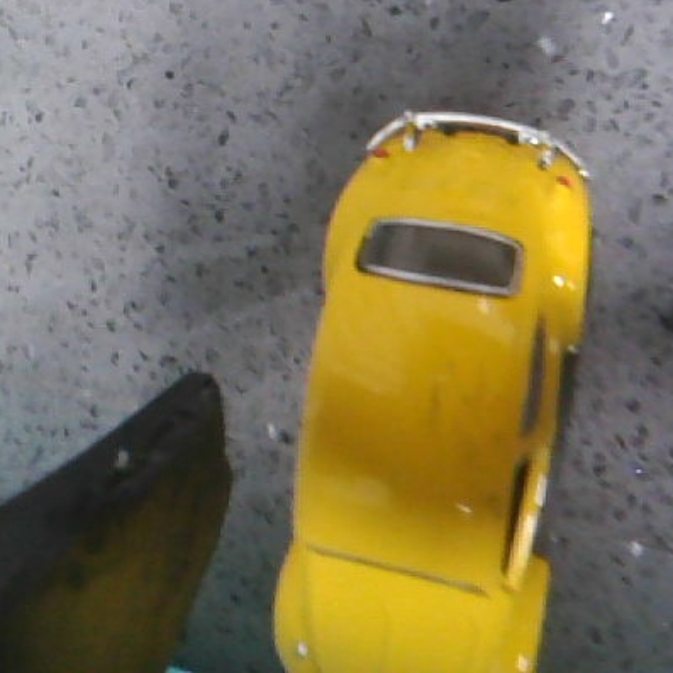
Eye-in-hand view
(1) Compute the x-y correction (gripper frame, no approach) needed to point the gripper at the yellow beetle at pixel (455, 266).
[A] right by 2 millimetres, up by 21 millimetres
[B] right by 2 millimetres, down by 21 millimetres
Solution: [A] right by 2 millimetres, up by 21 millimetres
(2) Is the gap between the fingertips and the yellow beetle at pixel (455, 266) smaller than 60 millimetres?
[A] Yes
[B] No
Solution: [A] Yes
